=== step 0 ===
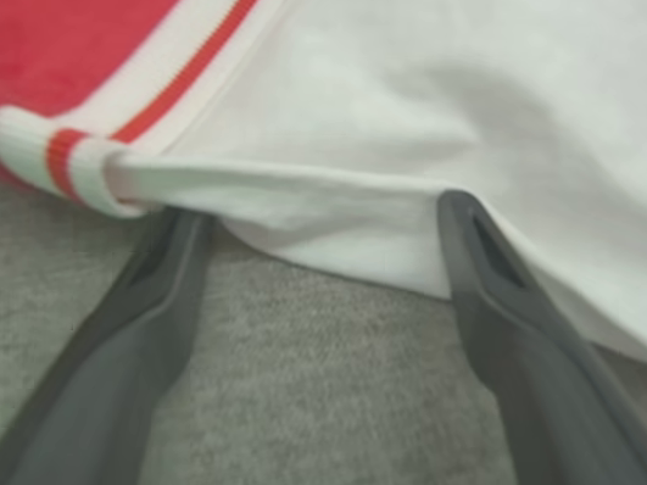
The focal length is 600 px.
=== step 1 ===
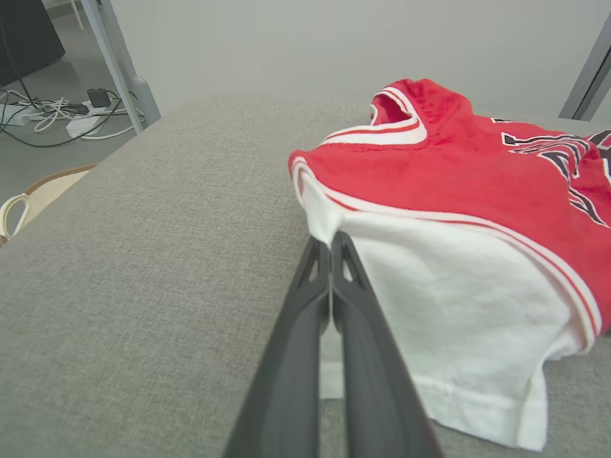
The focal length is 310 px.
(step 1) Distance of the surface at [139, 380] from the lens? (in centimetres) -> About 16.2 cm
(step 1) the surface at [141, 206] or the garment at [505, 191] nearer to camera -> The garment at [505, 191]
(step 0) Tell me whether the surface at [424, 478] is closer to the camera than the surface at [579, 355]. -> No
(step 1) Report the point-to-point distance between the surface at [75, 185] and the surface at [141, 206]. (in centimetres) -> About 10.3 cm
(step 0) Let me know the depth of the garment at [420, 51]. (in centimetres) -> About 10.8 cm
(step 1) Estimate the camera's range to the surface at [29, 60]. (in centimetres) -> About 144.9 cm
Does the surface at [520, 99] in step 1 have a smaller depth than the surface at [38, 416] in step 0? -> No
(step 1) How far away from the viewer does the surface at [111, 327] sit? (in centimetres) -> About 18.2 cm
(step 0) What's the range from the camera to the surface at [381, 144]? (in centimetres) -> About 10.7 cm
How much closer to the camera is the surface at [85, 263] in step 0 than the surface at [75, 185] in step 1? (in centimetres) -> 20.2 cm
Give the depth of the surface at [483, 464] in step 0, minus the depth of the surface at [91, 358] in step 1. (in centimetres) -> -7.4 cm
